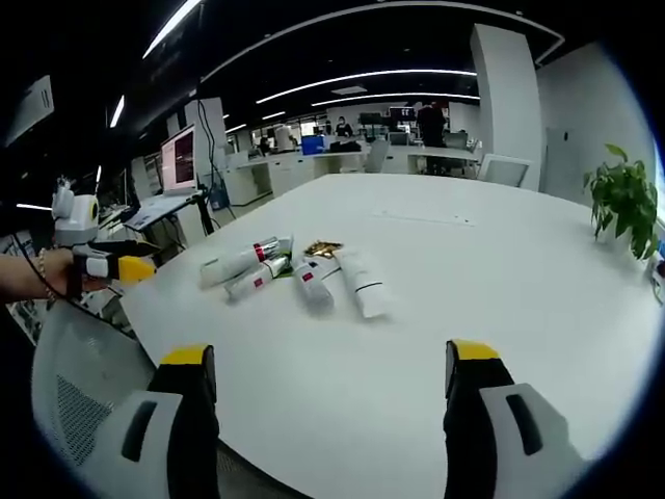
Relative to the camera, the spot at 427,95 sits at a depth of 183.6 inches.
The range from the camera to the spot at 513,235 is 15.5 inches.
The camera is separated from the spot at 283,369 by 8.7 inches.
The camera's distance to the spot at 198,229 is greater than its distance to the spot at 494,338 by 68.2 inches.
